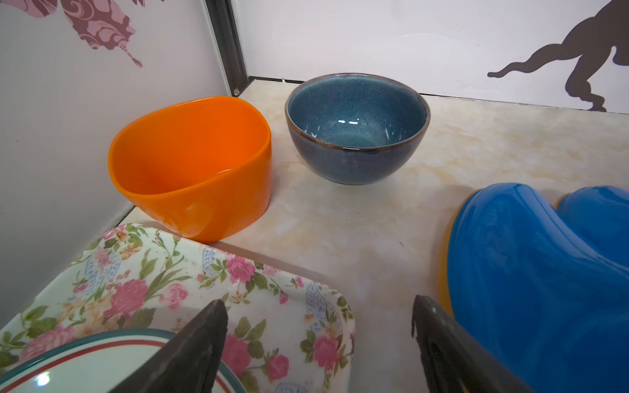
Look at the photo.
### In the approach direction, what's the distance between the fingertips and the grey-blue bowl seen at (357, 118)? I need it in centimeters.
about 21.9 cm

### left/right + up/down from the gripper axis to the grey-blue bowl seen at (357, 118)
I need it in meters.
right 0.050 m / up 0.037 m

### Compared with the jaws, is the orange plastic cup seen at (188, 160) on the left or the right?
left

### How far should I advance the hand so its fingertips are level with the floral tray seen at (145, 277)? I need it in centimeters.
about 6.1 cm

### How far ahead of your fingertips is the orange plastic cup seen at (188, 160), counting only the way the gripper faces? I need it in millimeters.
about 150 mm

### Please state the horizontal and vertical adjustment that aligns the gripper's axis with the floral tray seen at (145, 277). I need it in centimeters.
left 13.3 cm / down 4.7 cm

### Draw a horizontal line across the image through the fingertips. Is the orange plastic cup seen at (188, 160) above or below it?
above

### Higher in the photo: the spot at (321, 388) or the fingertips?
the fingertips

